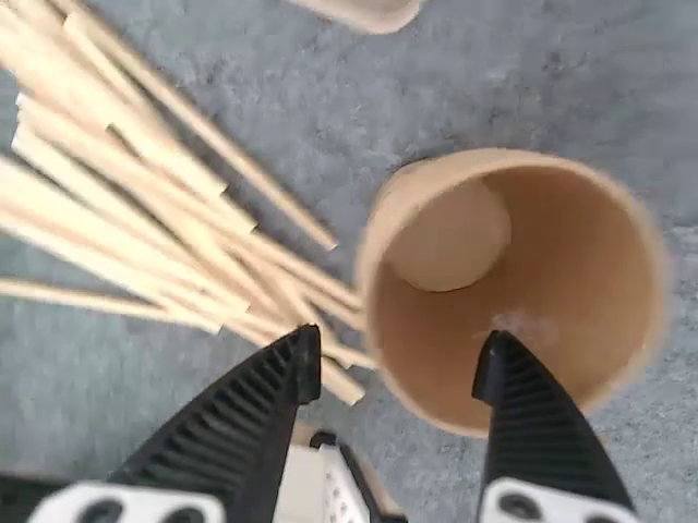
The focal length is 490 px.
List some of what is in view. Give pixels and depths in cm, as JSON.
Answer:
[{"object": "paper cup", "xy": [513, 283], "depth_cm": 19.7}]

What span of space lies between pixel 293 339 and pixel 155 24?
155mm

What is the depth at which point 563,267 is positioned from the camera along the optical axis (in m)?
0.163

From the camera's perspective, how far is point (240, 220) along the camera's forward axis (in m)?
0.214

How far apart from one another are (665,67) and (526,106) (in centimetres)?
6.2

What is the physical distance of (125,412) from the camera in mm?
252

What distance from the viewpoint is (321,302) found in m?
0.230

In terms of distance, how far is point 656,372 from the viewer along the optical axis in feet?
0.830

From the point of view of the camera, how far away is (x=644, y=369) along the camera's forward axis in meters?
0.252

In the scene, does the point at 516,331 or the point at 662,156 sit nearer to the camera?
the point at 516,331

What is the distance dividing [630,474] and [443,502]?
10.4 cm

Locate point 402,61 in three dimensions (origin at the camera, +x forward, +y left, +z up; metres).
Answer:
(0.209, -0.018, 0.085)

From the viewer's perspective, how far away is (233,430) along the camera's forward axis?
0.302 feet

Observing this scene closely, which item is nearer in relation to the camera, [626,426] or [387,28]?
[387,28]

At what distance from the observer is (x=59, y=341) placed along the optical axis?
239 mm

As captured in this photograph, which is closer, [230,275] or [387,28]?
[387,28]

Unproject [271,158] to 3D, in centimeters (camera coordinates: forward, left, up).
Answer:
(21.8, 3.9, 4.6)
